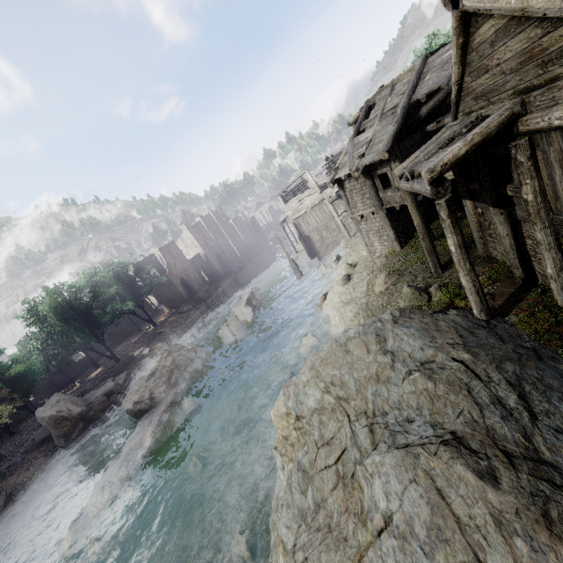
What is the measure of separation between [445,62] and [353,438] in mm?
17024

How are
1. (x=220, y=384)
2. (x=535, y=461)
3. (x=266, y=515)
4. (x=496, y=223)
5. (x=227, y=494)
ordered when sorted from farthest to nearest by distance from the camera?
(x=220, y=384)
(x=227, y=494)
(x=266, y=515)
(x=496, y=223)
(x=535, y=461)

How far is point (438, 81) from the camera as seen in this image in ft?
43.6

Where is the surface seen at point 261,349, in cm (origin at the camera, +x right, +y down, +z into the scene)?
(-157, 541, 2234)

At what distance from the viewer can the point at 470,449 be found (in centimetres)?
488

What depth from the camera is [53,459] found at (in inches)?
858

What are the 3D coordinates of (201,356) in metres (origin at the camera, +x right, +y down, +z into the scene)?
(-7.20, 6.73, 25.19)

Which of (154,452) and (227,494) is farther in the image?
(154,452)

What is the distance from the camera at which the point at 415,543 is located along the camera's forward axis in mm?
4215

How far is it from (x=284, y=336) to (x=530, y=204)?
16.9 m

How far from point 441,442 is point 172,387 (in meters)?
20.4

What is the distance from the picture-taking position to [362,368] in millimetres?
7875

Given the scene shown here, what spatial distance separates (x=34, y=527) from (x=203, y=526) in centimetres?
1289

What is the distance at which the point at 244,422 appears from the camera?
15484mm

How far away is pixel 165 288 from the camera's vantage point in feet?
156

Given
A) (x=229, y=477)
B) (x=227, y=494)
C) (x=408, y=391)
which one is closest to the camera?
(x=408, y=391)

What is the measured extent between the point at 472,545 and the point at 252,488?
378 inches

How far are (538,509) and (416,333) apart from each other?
14.7ft

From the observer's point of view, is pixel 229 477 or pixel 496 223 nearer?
pixel 496 223

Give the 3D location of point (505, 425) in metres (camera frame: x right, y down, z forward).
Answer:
(4.11, 2.64, 5.17)

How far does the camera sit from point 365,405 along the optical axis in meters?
7.11

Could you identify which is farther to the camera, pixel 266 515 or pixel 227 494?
pixel 227 494

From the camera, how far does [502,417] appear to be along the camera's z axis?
532 cm
